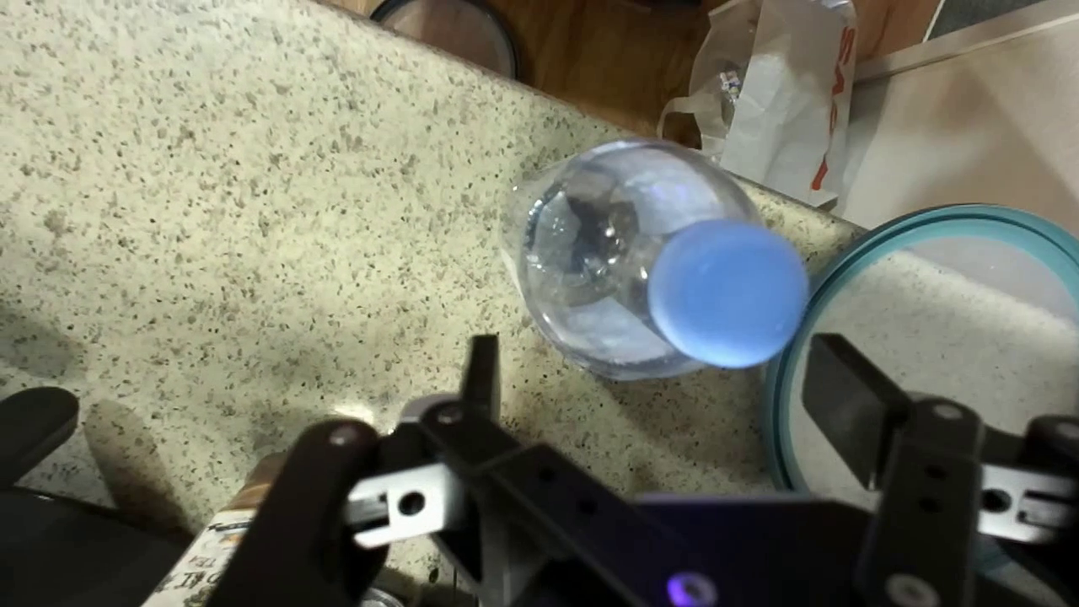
the blue cap width across - 3 cm
